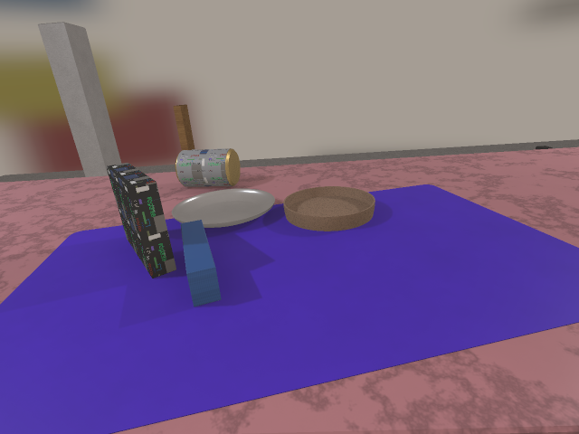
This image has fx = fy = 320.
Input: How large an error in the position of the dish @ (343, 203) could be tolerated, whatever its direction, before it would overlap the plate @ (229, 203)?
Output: roughly 1.5 centimetres
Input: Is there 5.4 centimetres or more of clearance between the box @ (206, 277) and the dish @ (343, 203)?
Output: yes
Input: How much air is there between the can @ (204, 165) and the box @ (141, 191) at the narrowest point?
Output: roughly 19.4 centimetres
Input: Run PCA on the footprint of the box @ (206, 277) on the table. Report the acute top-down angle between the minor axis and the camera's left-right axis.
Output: roughly 18°
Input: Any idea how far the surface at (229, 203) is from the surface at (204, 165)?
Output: roughly 12.2 centimetres
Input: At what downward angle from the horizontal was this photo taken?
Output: roughly 22°
